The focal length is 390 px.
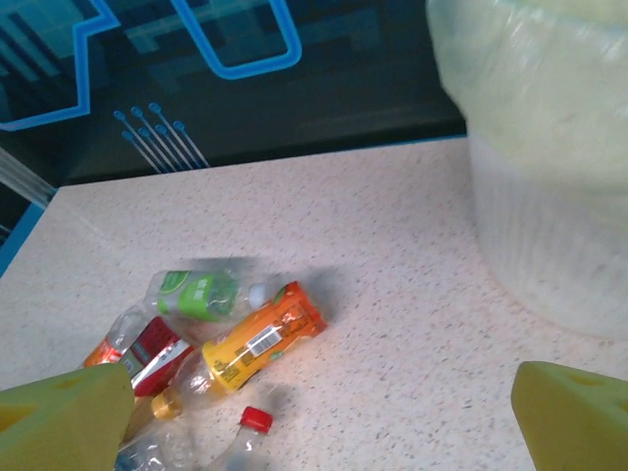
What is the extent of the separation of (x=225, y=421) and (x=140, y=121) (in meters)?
0.477

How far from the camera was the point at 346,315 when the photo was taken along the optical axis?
17.09 inches

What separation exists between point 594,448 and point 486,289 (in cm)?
35.5

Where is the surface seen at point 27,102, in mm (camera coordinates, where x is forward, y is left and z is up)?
(625, 473, 225)

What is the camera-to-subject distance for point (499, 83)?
0.193 m

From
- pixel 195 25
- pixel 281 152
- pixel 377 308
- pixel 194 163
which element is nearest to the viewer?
pixel 377 308

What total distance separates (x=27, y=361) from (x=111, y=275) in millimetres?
164

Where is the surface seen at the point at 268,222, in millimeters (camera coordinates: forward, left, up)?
(552, 67, 25)

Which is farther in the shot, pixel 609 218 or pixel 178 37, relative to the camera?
pixel 178 37

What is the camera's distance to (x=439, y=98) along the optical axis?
0.497 m

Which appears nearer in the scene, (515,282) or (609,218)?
(609,218)

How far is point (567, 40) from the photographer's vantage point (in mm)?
148

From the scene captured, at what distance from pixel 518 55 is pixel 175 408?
1.383 ft

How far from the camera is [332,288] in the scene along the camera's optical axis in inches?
18.06

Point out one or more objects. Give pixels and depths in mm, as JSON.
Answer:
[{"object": "bin", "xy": [549, 186], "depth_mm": 213}, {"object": "orange bottle", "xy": [260, 339], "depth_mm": 388}]

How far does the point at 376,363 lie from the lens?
0.394m

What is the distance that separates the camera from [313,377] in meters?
0.407

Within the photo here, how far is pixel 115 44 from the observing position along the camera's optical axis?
50.7 centimetres
